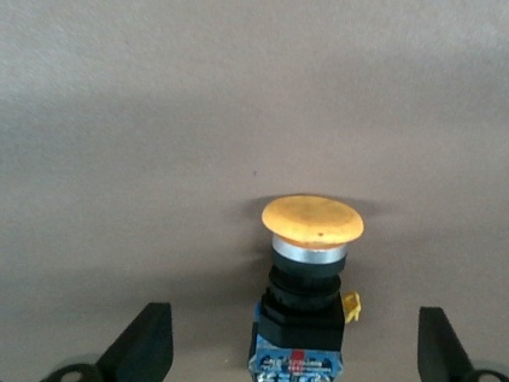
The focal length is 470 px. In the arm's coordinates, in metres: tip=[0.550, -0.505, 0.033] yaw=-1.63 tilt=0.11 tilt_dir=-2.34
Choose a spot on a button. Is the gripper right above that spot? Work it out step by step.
Button: at (300, 315)
Where the gripper would land: (294, 325)
Offset right in the picture ≈ 0.003 m
Offset up in the picture ≈ 0.003 m
Picture right, in the arm's axes = (cos(yaw), sin(yaw)) = (cos(-1.63), sin(-1.63)) = (-0.059, -0.998)
Picture up, in the arm's axes = (-sin(yaw), cos(yaw)) = (0.998, -0.059)
Move = offset right × picture right + offset up × picture up = 0.003 × (-0.059, -0.998) + 0.003 × (0.998, -0.059) = (0.003, -0.003) m
Target = tip + move = (0.550, -0.505) + (0.003, -0.003) = (0.553, -0.508) m
Distance to move = √(0.003² + (-0.003)²) = 0.004 m
Lined up (within 0.02 m)? 0.004 < 0.02, so yes
